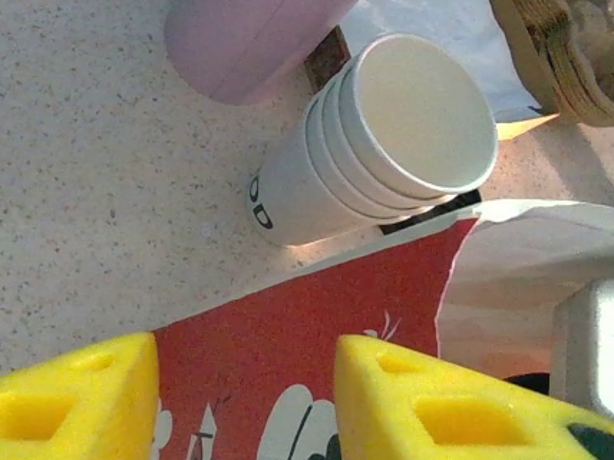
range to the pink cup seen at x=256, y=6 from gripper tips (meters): 0.268
